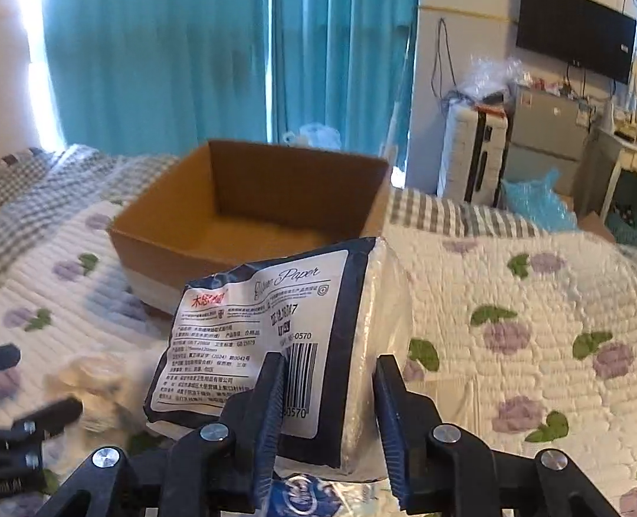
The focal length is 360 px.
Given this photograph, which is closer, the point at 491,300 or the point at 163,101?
the point at 491,300

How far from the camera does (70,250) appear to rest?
41.8 cm

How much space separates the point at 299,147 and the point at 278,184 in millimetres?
55

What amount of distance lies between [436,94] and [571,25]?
0.935m

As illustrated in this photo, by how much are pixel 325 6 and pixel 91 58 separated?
4.816ft

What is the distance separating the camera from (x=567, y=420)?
230 millimetres

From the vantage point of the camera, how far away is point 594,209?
1.555m

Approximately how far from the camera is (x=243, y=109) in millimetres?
1968

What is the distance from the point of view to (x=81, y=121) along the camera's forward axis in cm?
99.5

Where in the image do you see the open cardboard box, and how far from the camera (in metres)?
(237, 221), 0.455 metres

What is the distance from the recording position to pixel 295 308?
12.4 cm

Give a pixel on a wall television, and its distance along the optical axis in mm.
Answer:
(573, 27), 1281 mm

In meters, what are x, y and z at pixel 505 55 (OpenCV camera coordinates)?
(1.017, -1.133, 1.580)

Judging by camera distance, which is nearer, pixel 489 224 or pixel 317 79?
pixel 489 224

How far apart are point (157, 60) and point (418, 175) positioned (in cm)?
161.8

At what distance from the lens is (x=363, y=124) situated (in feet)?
7.056

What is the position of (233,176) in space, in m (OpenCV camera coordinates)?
(-0.103, -0.100, 0.426)

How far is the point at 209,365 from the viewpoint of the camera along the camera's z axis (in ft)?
0.462

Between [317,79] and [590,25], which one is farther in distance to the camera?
[317,79]
